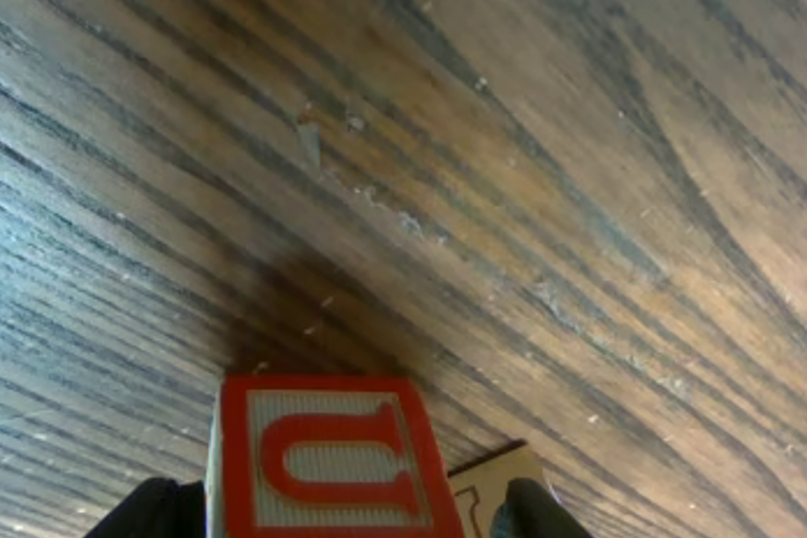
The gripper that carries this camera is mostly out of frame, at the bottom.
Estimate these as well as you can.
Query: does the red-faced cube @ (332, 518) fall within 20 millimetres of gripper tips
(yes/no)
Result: yes
